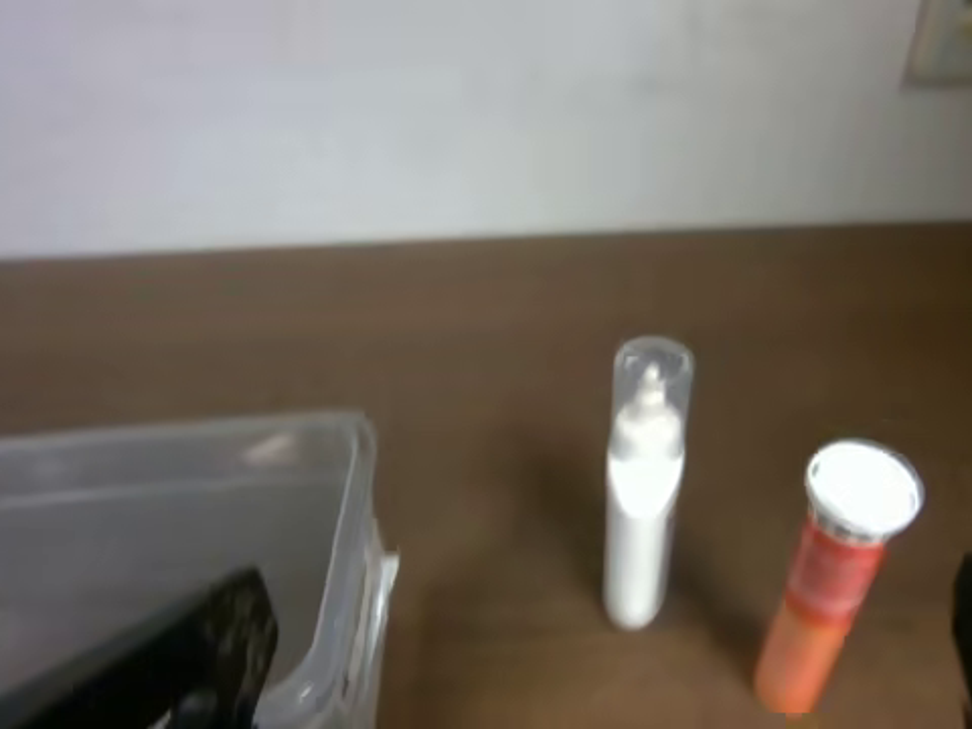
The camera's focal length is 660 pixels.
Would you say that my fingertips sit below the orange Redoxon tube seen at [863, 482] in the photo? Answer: Yes.
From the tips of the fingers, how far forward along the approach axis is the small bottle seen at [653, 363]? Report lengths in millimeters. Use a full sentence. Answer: The fingertips would draw even with the small bottle seen at [653, 363] after a forward move of 157 mm.
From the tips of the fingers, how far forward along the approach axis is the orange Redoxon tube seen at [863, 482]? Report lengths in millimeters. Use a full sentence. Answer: The fingertips would draw even with the orange Redoxon tube seen at [863, 482] after a forward move of 98 mm.
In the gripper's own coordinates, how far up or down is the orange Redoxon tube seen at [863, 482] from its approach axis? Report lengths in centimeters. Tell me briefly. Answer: Shift 4.7 cm down.
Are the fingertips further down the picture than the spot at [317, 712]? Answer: No.
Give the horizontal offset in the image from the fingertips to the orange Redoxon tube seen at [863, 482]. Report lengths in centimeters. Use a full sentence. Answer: The lateral offset of the orange Redoxon tube seen at [863, 482] from the gripper fingertips is 8.6 cm to the right.
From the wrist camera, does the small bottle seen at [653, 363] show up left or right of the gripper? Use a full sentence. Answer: Compared with the jaws, the small bottle seen at [653, 363] is off to the right.
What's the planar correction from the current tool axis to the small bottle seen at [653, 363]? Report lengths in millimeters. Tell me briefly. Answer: You'd move 25 mm to the right and 34 mm down.
